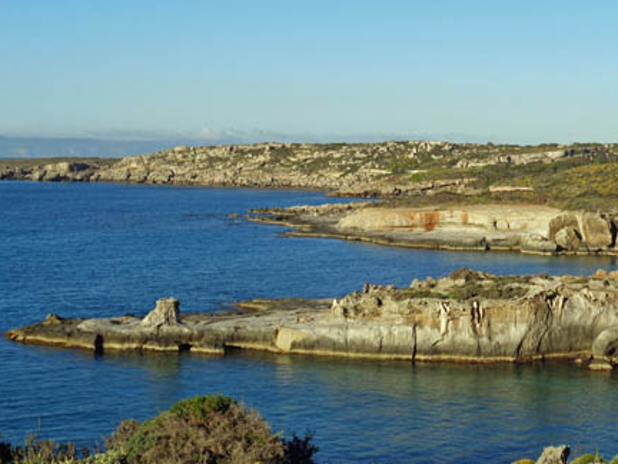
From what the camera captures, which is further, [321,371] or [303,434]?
[321,371]

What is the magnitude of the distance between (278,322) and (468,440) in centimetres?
1830

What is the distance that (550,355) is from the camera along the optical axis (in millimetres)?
46686

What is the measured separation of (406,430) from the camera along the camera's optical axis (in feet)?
116

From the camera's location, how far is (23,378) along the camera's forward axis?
142ft

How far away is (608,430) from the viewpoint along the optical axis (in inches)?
1388

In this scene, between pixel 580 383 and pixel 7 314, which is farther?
pixel 7 314

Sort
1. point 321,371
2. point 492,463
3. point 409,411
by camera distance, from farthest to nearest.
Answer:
point 321,371
point 409,411
point 492,463

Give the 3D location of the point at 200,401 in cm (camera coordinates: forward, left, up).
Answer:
(2250, 269, -424)

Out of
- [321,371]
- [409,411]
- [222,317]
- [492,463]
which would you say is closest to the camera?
[492,463]

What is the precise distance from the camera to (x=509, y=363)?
4631 centimetres

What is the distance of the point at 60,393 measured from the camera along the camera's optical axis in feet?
134

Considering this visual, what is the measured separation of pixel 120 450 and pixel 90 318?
36111mm

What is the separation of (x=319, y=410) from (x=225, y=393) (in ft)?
17.3

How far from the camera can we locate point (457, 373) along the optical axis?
4472cm

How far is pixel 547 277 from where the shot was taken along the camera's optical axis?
5275 cm

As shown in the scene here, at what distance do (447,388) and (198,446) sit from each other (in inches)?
920

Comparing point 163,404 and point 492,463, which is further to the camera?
point 163,404

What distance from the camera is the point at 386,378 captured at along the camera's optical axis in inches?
1723

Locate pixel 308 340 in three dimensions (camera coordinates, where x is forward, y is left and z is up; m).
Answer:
(48.23, 0.03, -5.83)

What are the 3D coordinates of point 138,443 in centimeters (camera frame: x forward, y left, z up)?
(2123, 401, -497)

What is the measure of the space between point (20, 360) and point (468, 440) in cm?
2440

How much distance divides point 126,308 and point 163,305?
9628 mm
